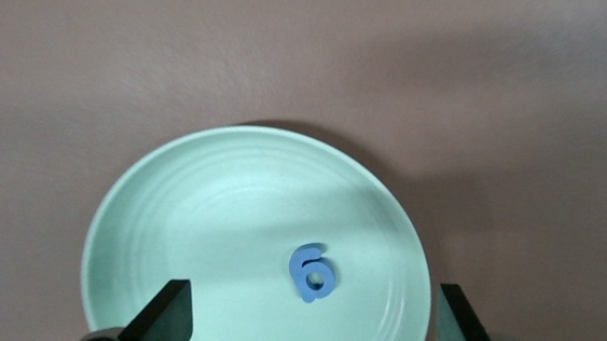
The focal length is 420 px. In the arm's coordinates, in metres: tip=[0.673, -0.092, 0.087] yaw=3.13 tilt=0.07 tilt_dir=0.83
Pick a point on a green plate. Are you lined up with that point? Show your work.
Green plate: pixel (215, 210)
Where the gripper would land: (330, 230)
Error right in the picture ~ -0.069 m
Error up in the picture ~ 0.012 m
Picture right, in the arm's axes = (cos(yaw), sin(yaw)) = (cos(3.13), sin(3.13)) = (-1.000, 0.012)
Picture up, in the arm's axes = (-sin(yaw), cos(yaw)) = (-0.012, -1.000)
Move = error right * picture right + error up * picture up = -0.069 * (-1.000, 0.012) + 0.012 * (-0.012, -1.000) = (0.069, -0.013) m
New position = tip + move = (0.673, -0.092) + (0.069, -0.013) = (0.742, -0.105) m
Length of the move = sqrt(0.069**2 + (-0.013)**2) = 0.070 m
Lined up (within 0.02 m)? 0.070 >= 0.02, so no
